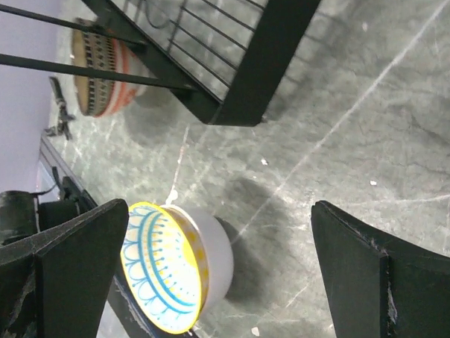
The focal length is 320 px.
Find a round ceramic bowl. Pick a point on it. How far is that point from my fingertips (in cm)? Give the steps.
Where the fingertips would meet: at (219, 207), depth: about 14.9 cm
Round ceramic bowl: at (215, 242), depth: about 28.4 cm
Forward = object depth - fingertip depth = 28.4 - 14.9 = 13.5 cm
Right of the fingertips: about -0.8 cm
Down from the fingertips: about 4.8 cm
Total distance = sqrt(forward^2 + right^2 + down^2) = sqrt(13.5^2 + (-0.8)^2 + 4.8^2) = 14.4 cm
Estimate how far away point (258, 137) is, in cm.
29.5
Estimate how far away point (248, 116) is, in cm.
26.2
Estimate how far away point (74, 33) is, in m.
0.38
